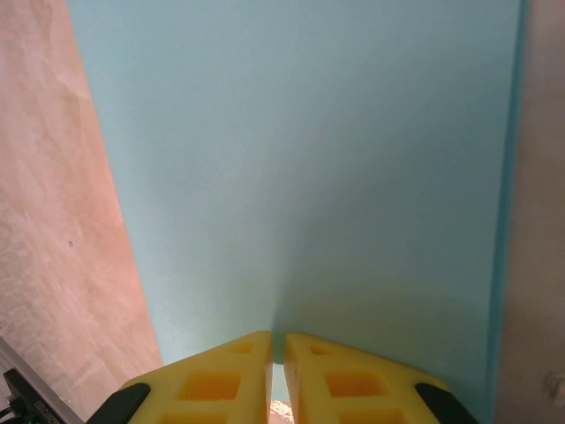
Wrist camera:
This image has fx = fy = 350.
So how far away from us is the surface at (227, 301) in this picture? Answer in a sentence.
The surface at (227, 301) lies at roughly 10.0 cm from the camera.
dist the surface at (26, 200) to the surface at (109, 72)? Answer in a sentence.
A string stretched from the surface at (26, 200) to the surface at (109, 72) would measure 11.5 cm.
From the camera, how far is the surface at (467, 366)? Answer in a sentence.
Measured from the camera, the surface at (467, 366) is 6.3 cm away.
Tell me: the surface at (282, 230) or the surface at (26, 172), which is nearer the camera? Answer in a sentence.
In the comparison between the surface at (282, 230) and the surface at (26, 172), the closer to the camera is the surface at (282, 230).
How far is the surface at (368, 269) from me, looking through this camera? Answer in a sentence.
Relative to the camera, the surface at (368, 269) sits at a depth of 6.9 cm.
